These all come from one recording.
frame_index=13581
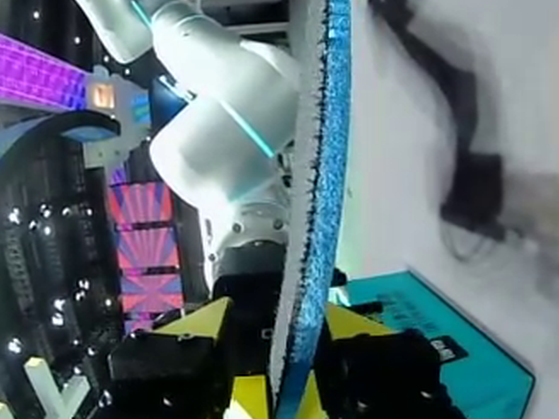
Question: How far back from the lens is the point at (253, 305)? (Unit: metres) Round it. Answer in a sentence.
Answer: The z-distance from the camera to the point at (253, 305) is 0.21 metres.

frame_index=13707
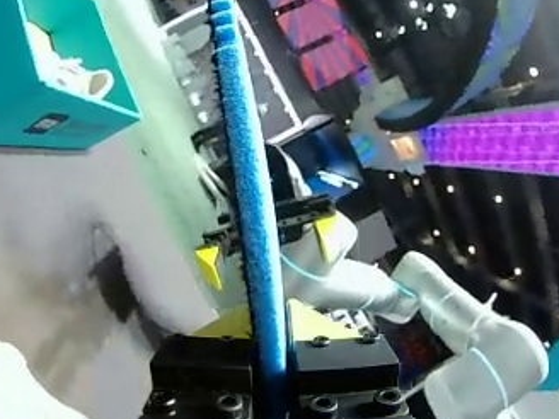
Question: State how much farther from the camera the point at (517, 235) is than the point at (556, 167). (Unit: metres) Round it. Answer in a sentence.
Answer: How much farther the point at (517, 235) is than the point at (556, 167) from the camera: 1.73 metres.

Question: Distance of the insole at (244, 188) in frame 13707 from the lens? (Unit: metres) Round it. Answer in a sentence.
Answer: Measured from the camera, the insole at (244, 188) in frame 13707 is 0.08 metres away.

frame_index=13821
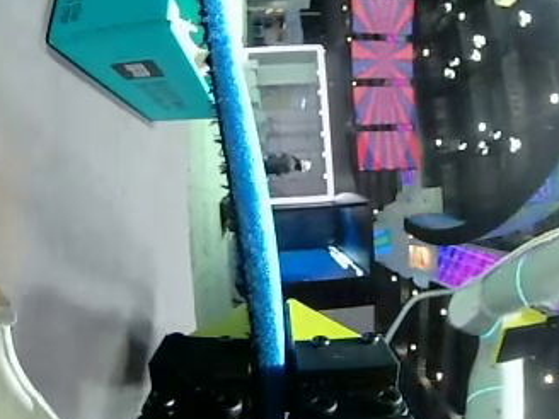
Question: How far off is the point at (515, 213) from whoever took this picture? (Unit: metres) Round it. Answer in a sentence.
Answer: From the viewpoint of this photo, the point at (515, 213) is 4.52 metres away.

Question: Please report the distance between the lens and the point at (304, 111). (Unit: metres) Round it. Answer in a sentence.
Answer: In camera coordinates, the point at (304, 111) has a depth of 7.22 metres.

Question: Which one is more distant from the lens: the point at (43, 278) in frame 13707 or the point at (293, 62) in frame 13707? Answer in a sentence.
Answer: For the point at (43, 278) in frame 13707 versus the point at (293, 62) in frame 13707, the deeper object is the point at (293, 62) in frame 13707.

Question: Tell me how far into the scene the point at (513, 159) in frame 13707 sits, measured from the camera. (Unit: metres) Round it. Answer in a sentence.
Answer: The point at (513, 159) in frame 13707 is at a depth of 4.85 metres.

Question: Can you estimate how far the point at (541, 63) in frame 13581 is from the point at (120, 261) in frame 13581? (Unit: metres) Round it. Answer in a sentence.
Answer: The point at (541, 63) in frame 13581 lies at a distance from the point at (120, 261) in frame 13581 of about 7.92 metres.

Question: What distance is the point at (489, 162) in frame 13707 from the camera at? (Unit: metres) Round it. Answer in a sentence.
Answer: The point at (489, 162) in frame 13707 appears at a camera distance of 5.38 metres.

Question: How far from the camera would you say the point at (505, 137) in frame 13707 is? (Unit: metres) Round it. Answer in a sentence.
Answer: Judging by eye, the point at (505, 137) in frame 13707 is 4.89 metres from the camera.

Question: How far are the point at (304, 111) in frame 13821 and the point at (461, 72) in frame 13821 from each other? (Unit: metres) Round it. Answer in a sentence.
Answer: The real-world distance between the point at (304, 111) in frame 13821 and the point at (461, 72) in frame 13821 is approximately 3.35 metres.

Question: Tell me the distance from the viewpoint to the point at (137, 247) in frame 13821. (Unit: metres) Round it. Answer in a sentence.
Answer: Seen from the camera, the point at (137, 247) in frame 13821 lies at a depth of 0.56 metres.

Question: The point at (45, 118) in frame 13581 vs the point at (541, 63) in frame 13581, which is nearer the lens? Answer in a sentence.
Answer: Of the point at (45, 118) in frame 13581 and the point at (541, 63) in frame 13581, the one in front from the camera's view is the point at (541, 63) in frame 13581.

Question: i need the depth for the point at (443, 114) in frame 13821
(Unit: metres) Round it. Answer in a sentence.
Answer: The point at (443, 114) in frame 13821 is at a depth of 6.85 metres.

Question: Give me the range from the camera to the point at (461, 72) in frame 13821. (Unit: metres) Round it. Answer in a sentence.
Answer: The distance between the lens and the point at (461, 72) in frame 13821 is 6.12 metres.

